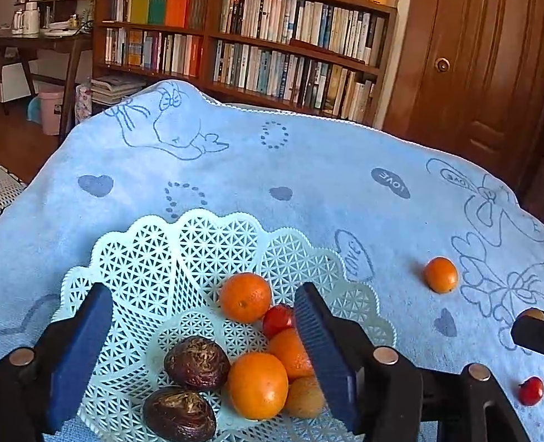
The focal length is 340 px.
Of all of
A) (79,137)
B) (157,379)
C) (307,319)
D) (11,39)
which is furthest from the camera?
(11,39)

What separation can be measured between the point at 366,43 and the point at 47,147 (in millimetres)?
2001

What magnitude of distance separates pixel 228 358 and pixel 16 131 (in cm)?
265.7

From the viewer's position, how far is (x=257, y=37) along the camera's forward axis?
4.616 feet

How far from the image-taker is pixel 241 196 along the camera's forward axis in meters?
0.401

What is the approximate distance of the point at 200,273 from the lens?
273mm

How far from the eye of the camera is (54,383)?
0.060 meters

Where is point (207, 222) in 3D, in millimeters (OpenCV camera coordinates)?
(-52, 2, 278)

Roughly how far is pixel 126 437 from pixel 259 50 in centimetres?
157.4

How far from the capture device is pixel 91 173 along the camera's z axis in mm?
287

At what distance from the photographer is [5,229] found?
0.214 meters

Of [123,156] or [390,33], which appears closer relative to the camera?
[123,156]

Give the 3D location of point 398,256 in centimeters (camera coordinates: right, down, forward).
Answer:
(15.0, 4.2, 38.2)

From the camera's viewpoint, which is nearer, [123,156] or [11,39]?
[123,156]

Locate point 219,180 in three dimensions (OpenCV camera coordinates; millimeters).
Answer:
(-64, -50, 415)

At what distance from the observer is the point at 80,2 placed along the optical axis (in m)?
1.820

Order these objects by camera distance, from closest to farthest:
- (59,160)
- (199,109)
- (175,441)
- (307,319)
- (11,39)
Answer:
(307,319), (175,441), (59,160), (199,109), (11,39)

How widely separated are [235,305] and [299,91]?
138.3 cm

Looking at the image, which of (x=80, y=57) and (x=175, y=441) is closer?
(x=175, y=441)

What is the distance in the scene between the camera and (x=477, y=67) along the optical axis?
48.88 inches

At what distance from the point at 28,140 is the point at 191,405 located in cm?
249.3

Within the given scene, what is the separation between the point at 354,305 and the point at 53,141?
2.375 meters

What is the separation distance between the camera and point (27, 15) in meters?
1.621
